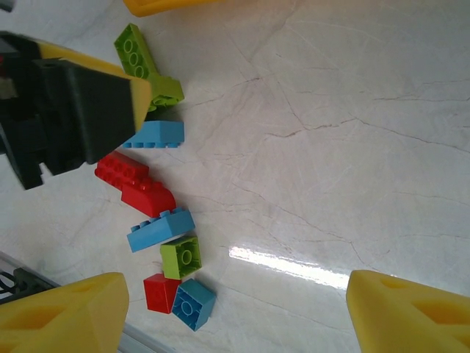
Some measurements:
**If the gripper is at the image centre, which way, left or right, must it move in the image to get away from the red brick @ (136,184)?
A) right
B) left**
A)

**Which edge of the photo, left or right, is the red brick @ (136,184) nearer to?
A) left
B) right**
A)

